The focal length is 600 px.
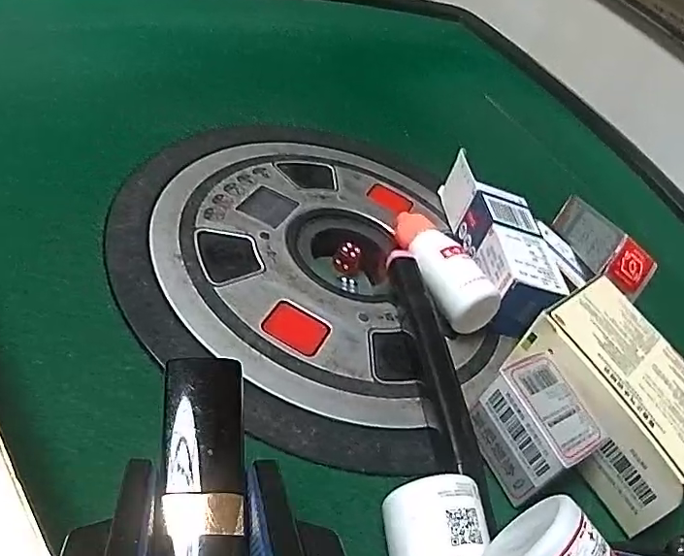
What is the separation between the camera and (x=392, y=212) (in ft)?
1.093

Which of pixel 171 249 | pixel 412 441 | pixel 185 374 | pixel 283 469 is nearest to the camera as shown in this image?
pixel 185 374

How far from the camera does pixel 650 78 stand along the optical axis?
1165mm

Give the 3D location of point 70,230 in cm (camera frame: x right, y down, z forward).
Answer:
(-11.9, -2.3, 24.6)

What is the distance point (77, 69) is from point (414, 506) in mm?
341

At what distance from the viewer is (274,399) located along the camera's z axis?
217mm

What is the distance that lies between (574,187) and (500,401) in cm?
29.7

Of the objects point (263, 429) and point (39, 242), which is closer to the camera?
point (263, 429)

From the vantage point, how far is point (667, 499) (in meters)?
0.208

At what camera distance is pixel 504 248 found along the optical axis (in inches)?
11.01

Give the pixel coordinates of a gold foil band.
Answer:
(209, 514)

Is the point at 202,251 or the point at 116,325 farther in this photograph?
the point at 202,251

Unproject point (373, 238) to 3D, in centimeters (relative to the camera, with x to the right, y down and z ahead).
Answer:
(1.6, -2.0, 30.8)

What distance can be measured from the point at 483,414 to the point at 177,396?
0.146 meters

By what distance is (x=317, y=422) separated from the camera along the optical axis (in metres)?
0.217

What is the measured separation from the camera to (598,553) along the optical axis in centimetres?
13.5

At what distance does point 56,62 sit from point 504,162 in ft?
1.083

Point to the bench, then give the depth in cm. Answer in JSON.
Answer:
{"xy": [59, 113], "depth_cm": 31.2}

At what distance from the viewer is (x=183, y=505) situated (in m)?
0.105
